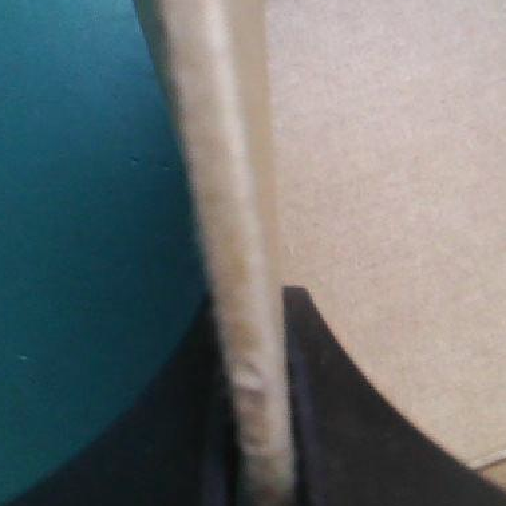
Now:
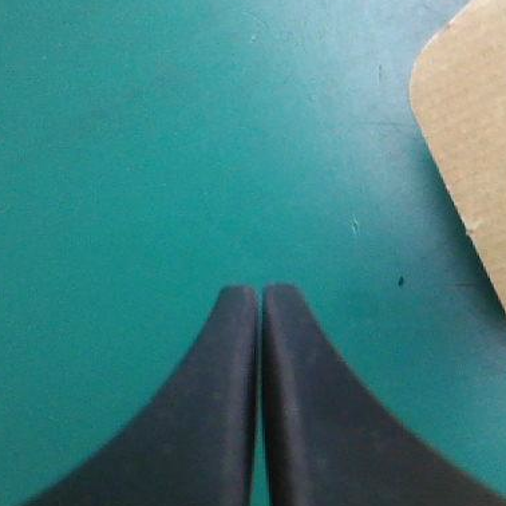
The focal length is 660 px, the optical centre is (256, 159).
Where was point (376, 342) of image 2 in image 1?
out of view
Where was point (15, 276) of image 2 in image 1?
out of view
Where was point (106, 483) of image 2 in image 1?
on the gripper
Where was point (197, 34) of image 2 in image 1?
out of view
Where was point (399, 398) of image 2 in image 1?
out of view
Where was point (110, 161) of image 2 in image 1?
out of view
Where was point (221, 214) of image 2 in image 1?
out of view
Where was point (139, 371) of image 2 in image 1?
out of view
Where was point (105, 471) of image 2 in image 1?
on the gripper
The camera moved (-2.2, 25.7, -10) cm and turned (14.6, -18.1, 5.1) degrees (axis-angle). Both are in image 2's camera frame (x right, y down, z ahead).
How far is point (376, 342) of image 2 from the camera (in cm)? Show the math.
Same point in image 1: out of view, so can't triangulate
Depth: about 28.4 cm
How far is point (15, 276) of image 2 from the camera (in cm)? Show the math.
Same point in image 1: out of view, so can't triangulate
Depth: about 33.2 cm
